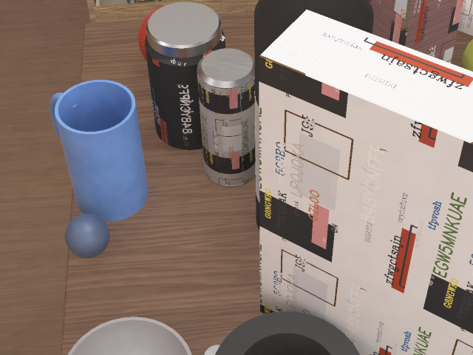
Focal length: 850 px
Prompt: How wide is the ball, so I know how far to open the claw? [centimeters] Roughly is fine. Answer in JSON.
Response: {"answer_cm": 4}

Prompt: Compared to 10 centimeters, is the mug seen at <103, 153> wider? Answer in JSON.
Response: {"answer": false}

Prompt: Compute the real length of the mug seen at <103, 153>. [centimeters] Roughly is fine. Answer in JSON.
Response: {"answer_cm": 13}

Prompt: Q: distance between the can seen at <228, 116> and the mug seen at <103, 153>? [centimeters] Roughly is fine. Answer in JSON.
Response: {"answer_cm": 11}

